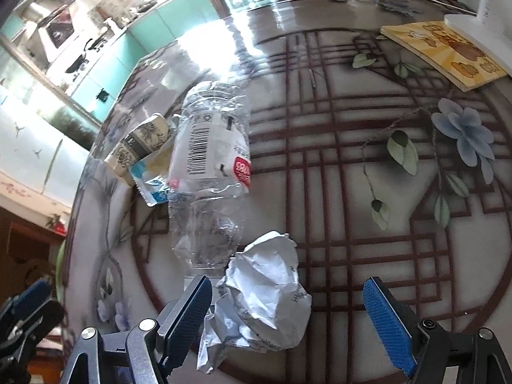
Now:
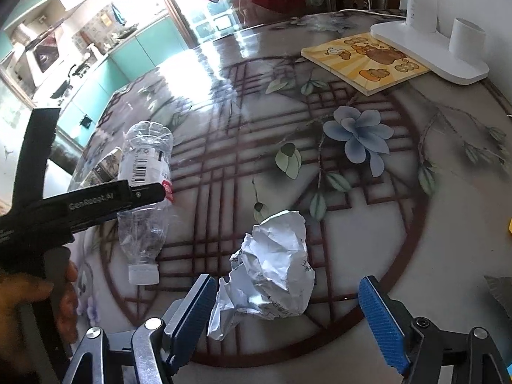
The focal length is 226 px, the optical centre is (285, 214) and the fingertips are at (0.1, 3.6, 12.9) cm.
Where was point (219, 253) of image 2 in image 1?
[328, 263]
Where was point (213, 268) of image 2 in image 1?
[320, 281]
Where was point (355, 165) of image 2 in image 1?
[469, 168]
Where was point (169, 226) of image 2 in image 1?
[246, 222]
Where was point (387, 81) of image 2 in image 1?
[479, 79]
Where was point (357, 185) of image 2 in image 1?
[474, 191]
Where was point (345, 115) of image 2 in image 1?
[450, 109]
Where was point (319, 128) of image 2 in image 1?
[428, 118]
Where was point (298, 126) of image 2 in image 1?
[405, 113]
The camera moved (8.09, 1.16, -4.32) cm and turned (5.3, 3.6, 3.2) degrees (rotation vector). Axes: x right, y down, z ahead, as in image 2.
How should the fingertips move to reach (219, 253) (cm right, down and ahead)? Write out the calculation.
Match in image 1: (328, 263)
Lens distortion: small
With the camera's turn undone = (328, 263) rotated by (-5.3, -3.6, -3.2) degrees = (318, 283)
Parallax in x = 318 - 219 = 99 px
Pixels from centre = 318 - 285 = 33 px
Depth = (focal length * move right - pixels from centre * move ahead) / parallax = (226 * 8.09 - 33 * (-4.32)) / 99 = (1828.34 - (-142.56)) / 99 = 1970.9 / 99 = 19.9 cm
Right of the camera: about -6.1 cm
Down from the camera: about 3.6 cm
From the fingertips = (right, down, depth) - fingertips = (-6.1, 3.6, 19.9) - (0.1, 3.6, 12.9) = (-6.2, 0.0, 7.0) cm
If I closed now, would that point be between the fingertips? no
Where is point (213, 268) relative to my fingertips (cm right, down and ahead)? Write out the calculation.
Match in image 1: (320, 281)
Lens distortion: small
With the camera's turn undone = (320, 281) rotated by (-5.3, -3.6, -3.2) degrees = (311, 302)
Parallax in x = 311 - 213 = 98 px
Pixels from centre = 311 - 285 = 26 px
Depth = (focal length * move right - pixels from centre * move ahead) / parallax = (226 * 8.09 - 26 * (-4.32)) / 98 = (1828.34 - (-112.32)) / 98 = 1940.66 / 98 = 19.8 cm
Right of the camera: about -6.7 cm
Down from the camera: about 5.0 cm
From the fingertips = (right, down, depth) - fingertips = (-6.7, 5.0, 19.8) - (0.1, 3.6, 12.9) = (-6.8, 1.4, 6.9) cm
If I closed now, would that point be between the fingertips? no
